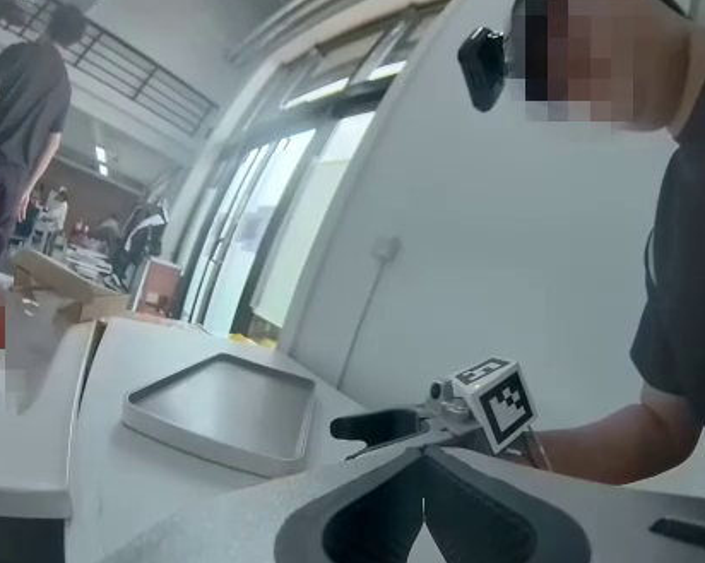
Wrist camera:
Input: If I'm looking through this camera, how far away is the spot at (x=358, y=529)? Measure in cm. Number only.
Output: 5.5
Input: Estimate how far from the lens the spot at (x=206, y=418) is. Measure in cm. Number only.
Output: 38.7
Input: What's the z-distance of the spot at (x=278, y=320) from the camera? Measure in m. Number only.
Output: 1.857
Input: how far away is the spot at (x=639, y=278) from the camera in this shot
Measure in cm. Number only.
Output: 42.7
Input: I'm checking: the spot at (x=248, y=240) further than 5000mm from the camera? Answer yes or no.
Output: no
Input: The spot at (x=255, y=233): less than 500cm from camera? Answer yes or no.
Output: yes
